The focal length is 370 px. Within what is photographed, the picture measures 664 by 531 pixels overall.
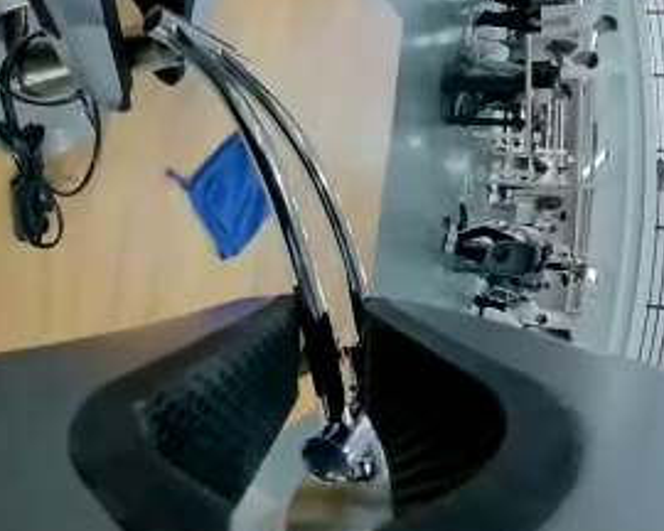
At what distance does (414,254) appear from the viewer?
3015 mm

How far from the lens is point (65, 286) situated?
1.125 ft

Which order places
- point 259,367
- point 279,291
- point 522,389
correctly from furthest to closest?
point 279,291
point 259,367
point 522,389

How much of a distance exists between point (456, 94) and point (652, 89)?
360.4cm

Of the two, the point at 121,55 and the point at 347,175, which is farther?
the point at 347,175

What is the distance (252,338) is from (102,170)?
34.4cm

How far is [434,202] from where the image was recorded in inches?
124.99

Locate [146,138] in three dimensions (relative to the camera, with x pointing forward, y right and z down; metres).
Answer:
(0.369, -0.208, -0.128)

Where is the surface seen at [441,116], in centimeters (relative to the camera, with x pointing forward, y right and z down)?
(293.8, 96.0, -123.3)

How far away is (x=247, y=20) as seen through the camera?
0.44 m

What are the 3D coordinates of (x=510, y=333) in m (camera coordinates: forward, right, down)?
(0.081, 0.038, 0.016)

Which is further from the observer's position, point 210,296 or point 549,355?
point 210,296

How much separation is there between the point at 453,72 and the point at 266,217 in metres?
3.08

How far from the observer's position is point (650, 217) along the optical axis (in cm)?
432.7

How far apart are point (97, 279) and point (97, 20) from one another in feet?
1.06

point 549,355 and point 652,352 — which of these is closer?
point 549,355

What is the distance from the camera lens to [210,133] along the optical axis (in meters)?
0.44

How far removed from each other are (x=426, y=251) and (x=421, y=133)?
3.496ft

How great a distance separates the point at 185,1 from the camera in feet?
0.47

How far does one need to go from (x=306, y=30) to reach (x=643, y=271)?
5930mm

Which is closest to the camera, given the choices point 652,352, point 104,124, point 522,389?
point 522,389

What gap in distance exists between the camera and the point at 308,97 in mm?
596

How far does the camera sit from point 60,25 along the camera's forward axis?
10.4cm
